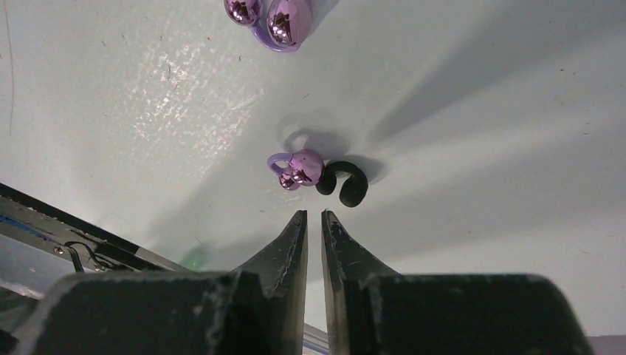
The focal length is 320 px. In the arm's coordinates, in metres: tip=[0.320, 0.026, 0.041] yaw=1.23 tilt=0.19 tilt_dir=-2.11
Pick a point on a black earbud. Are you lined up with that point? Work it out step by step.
Black earbud: at (355, 186)
Going straight down, the gripper lands at: (321, 185)
Error right in the image ≈ 0.017 m
Error up in the image ≈ 0.002 m
Image right, in the arm's axes = (cos(yaw), sin(yaw)) = (cos(1.23), sin(1.23)) = (0.334, 0.942)
Image up, in the arm's axes = (-sin(yaw), cos(yaw)) = (-0.942, 0.334)
Move = error right × image right + error up × image up = 0.017 × (0.334, 0.942) + 0.002 × (-0.942, 0.334) = (0.004, 0.017) m
Goal = tip + move = (0.320, 0.026) + (0.004, 0.017) = (0.324, 0.043) m
Distance to move = √(0.004² + 0.017²) = 0.017 m
Lined up (within 0.02 m)? 0.017 < 0.02, so yes
